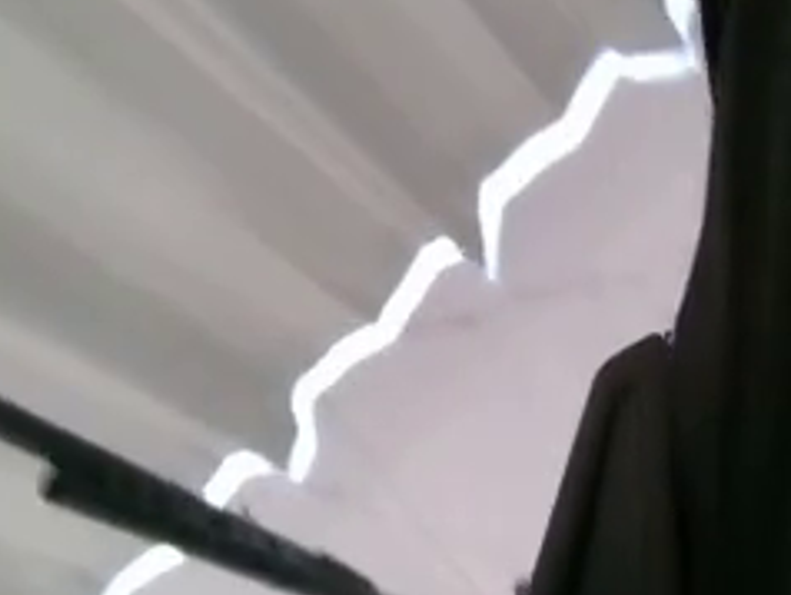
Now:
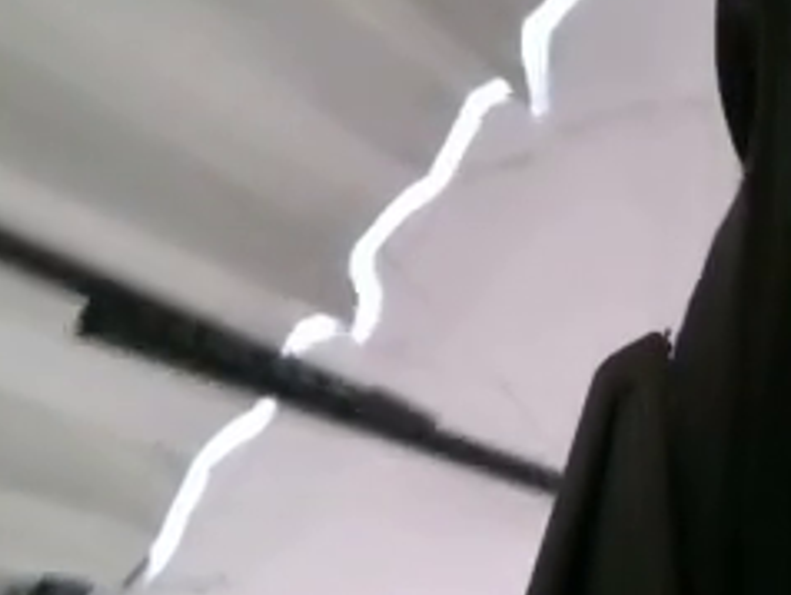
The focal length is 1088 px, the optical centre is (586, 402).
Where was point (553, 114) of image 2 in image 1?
[503, 281]
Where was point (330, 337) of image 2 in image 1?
[262, 475]
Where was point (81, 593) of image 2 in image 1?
out of view
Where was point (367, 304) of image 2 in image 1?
[304, 443]
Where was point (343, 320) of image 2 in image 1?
[277, 459]
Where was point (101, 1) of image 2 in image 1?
[77, 141]
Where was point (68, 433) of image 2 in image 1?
out of view
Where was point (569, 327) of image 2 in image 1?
[505, 491]
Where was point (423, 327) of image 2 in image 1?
[360, 474]
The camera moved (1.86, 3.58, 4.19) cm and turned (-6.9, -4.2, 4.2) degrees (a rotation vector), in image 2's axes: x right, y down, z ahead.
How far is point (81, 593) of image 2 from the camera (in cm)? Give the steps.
Same point in image 1: out of view, so can't triangulate
Depth ≈ 171.7 cm
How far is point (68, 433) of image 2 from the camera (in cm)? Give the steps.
Same point in image 1: out of view, so can't triangulate
Depth ≈ 149.3 cm
